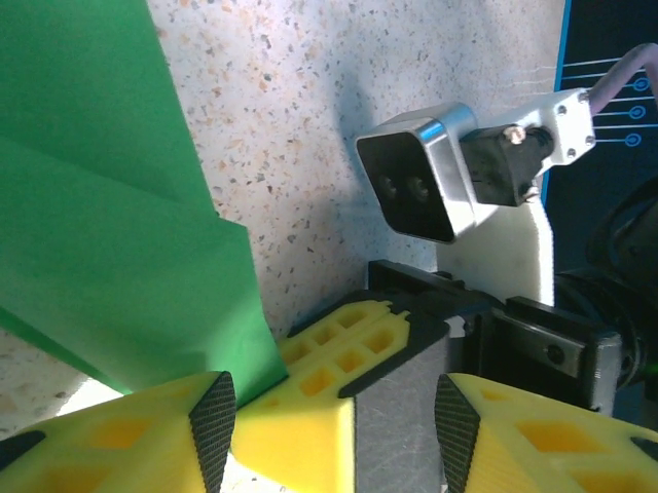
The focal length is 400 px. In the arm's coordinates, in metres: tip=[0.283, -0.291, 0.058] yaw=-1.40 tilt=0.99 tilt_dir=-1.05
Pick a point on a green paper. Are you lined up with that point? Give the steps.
Green paper: at (136, 279)
Spot straight below the gripper: (241, 357)
Error right in the image ≈ -0.027 m
Error up in the image ≈ 0.027 m
Image right, in the arm's axes = (cos(yaw), sin(yaw)) = (cos(-1.40), sin(-1.40)) = (0.170, -0.985)
Image up, in the arm's axes = (-sin(yaw), cos(yaw)) = (0.985, 0.170)
Move = error right × image right + error up × image up = -0.027 × (0.170, -0.985) + 0.027 × (0.985, 0.170) = (0.022, 0.031) m
Target = tip + move = (0.283, -0.291) + (0.022, 0.031) = (0.305, -0.260) m
Length of the move = √(0.022² + 0.031²) = 0.038 m
Lined up (within 0.02 m)? 0.038 ≥ 0.02, so no
